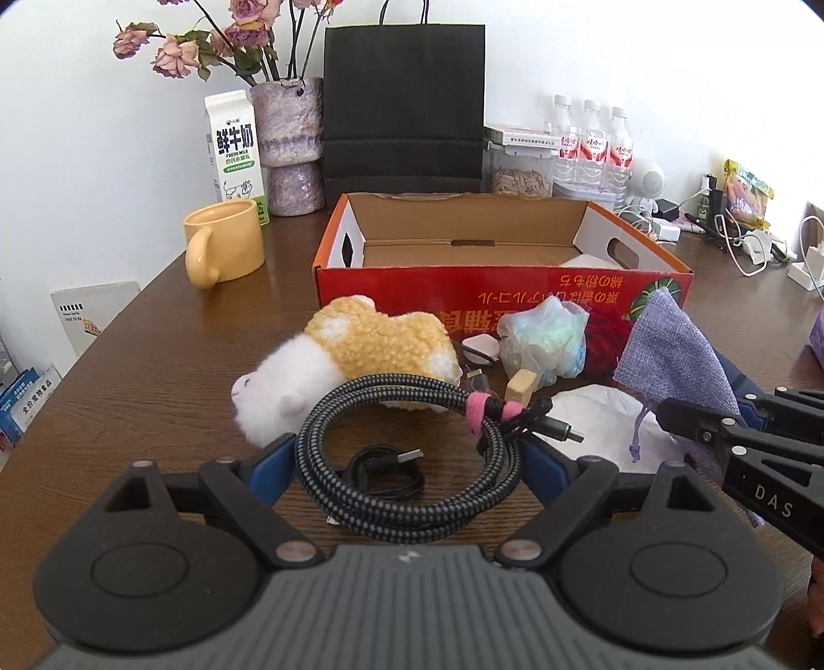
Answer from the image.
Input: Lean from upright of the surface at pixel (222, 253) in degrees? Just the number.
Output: 4
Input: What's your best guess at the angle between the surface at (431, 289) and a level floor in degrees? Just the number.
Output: 87
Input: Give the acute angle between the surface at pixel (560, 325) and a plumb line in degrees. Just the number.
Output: 81
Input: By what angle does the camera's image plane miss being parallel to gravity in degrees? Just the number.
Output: 34
